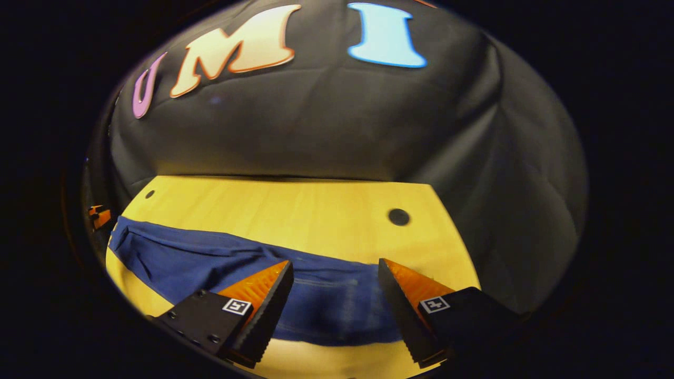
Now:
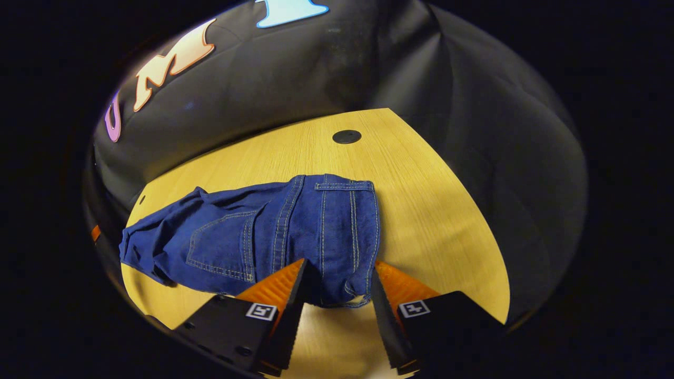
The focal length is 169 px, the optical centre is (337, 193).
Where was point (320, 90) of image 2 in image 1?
[382, 156]
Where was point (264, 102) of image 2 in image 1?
[326, 150]
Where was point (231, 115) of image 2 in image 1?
[286, 151]
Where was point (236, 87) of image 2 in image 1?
[302, 123]
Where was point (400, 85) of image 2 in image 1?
[446, 164]
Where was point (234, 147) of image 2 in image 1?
[279, 185]
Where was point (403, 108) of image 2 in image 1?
[440, 184]
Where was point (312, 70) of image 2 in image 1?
[383, 134]
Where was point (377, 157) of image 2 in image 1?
[423, 242]
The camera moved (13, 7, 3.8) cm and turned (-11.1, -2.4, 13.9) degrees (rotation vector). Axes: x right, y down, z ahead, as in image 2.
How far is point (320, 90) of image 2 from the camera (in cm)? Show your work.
In image 1: (382, 156)
Lens distortion: too large to triangulate
Estimated depth ≈ 32.7 cm
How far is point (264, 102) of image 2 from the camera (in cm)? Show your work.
In image 1: (326, 150)
Lens distortion: too large to triangulate
Estimated depth ≈ 32.2 cm
